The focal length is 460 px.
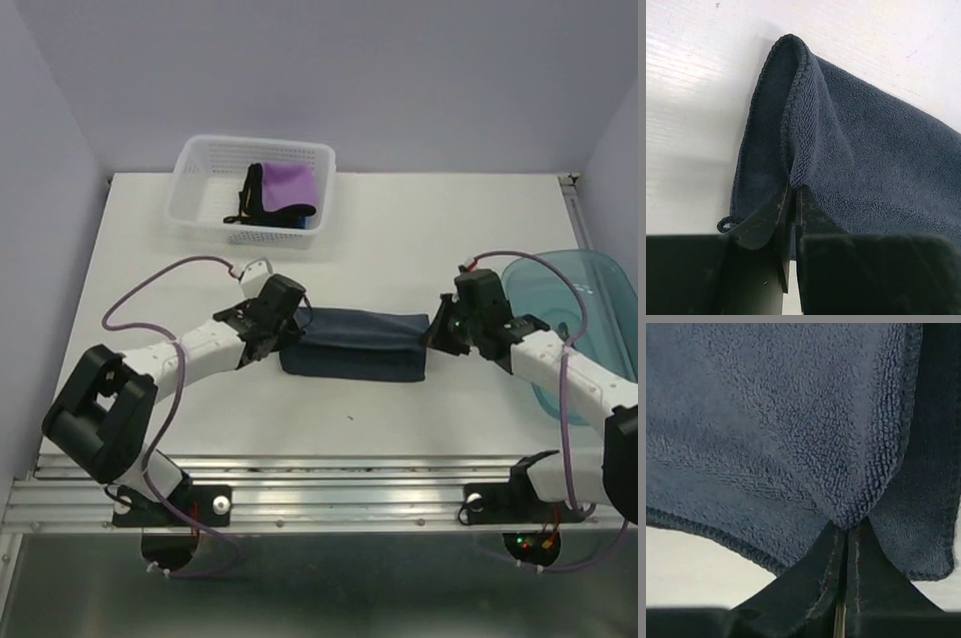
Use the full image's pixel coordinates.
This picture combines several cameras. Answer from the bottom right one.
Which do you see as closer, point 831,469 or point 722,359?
point 831,469

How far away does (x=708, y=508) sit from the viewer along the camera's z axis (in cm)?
21.2

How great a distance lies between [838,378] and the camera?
0.161m

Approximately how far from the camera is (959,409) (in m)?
0.173

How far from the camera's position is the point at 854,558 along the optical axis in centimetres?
10.3

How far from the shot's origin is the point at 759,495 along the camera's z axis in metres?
0.196

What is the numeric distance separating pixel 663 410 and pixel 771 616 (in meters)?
0.174

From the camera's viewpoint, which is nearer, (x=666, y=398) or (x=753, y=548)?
(x=753, y=548)

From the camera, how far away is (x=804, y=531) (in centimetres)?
18.5

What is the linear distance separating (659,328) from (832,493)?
129 millimetres

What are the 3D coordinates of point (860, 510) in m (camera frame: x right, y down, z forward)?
(0.018, 0.009, 0.144)

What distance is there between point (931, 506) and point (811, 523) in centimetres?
5.3

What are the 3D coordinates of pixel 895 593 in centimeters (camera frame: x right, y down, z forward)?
(1.7, 2.0, 8.2)

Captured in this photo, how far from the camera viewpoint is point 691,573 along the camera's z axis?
304mm

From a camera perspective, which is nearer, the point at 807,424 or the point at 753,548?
the point at 807,424

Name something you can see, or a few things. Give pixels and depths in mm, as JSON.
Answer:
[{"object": "doubled towel", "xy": [725, 406], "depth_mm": 201}]

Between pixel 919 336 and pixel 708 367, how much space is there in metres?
0.102

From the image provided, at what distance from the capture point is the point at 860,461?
0.489ft
